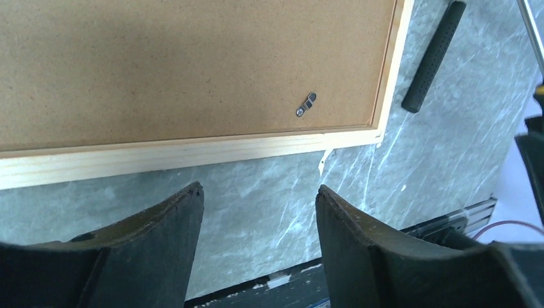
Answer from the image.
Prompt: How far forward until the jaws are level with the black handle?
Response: 19.1cm

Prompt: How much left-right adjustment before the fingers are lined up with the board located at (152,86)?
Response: Left 6.0cm

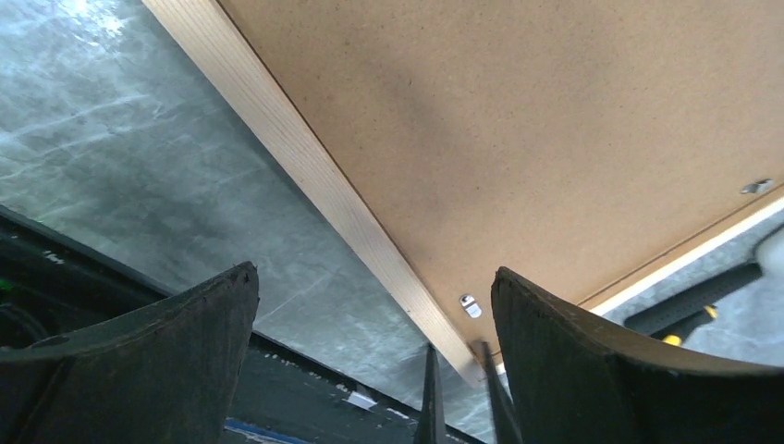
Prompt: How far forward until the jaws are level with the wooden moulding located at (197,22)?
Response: 4.5cm

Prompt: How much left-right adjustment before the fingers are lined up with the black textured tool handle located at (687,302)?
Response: Right 26.0cm

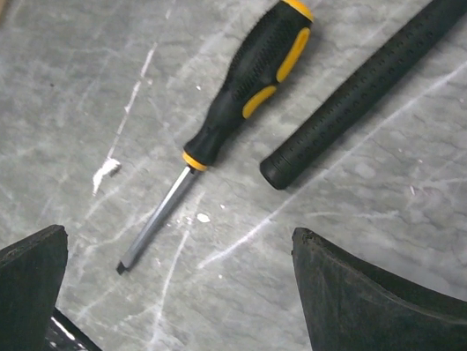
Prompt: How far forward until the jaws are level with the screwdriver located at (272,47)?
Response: 9.4cm

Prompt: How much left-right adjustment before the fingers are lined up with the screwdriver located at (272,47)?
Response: Right 4.5cm

